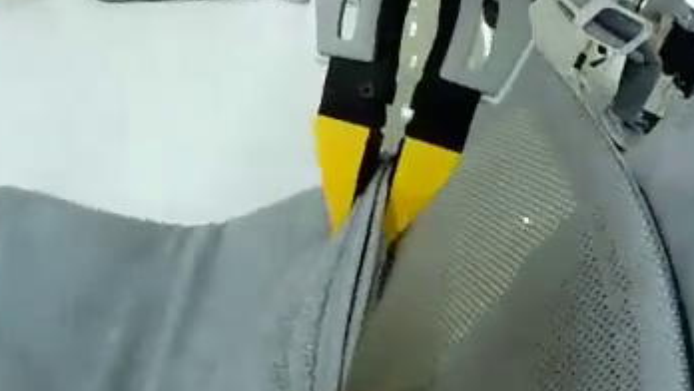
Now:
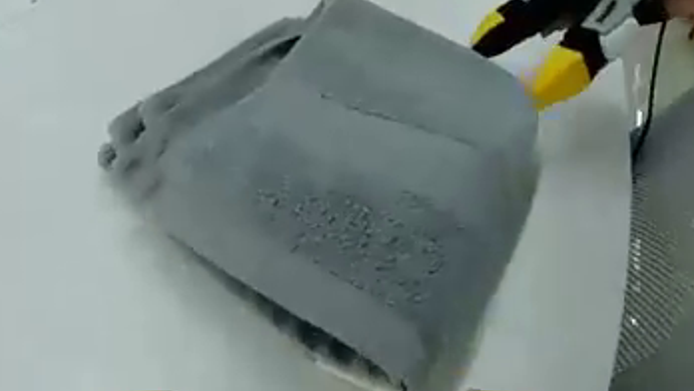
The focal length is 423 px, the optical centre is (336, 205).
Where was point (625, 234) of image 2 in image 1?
hidden
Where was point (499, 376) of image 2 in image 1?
out of view
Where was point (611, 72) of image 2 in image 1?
hidden
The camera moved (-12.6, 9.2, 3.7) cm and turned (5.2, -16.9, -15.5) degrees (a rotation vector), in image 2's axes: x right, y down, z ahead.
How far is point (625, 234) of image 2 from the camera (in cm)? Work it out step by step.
Match in image 1: hidden, so can't triangulate
Depth by eye: about 21.9 cm
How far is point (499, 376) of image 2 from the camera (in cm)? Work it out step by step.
Match in image 1: out of view, so can't triangulate
Depth by eye: about 15.3 cm
